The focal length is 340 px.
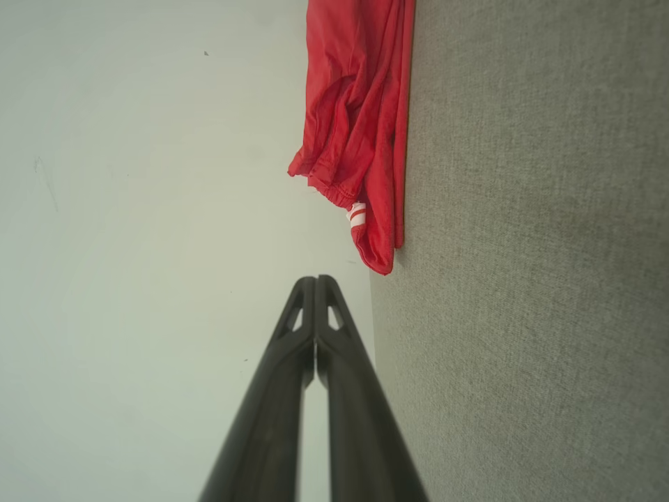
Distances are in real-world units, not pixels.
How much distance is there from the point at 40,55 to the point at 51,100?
0.054 metres

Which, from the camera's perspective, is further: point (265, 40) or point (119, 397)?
point (119, 397)

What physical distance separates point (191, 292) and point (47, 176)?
27.0cm

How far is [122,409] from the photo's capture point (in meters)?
0.656

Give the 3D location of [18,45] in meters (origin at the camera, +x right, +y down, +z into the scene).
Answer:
(-0.402, -0.261, 0.411)

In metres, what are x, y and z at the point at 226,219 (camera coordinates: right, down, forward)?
(-0.173, -0.050, 0.552)

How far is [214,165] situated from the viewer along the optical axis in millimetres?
514

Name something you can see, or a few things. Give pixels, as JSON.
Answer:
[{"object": "garment", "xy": [364, 126]}]

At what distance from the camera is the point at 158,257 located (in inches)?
21.99

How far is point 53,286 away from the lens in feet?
1.797

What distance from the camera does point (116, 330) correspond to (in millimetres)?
599

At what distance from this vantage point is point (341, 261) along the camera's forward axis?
2.032 ft

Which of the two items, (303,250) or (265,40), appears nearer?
(265,40)

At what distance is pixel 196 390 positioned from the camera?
0.683m

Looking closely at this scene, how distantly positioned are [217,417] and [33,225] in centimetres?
49.0

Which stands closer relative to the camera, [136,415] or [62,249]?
[62,249]

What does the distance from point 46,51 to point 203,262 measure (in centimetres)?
35.0

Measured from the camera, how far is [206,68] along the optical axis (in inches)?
18.13
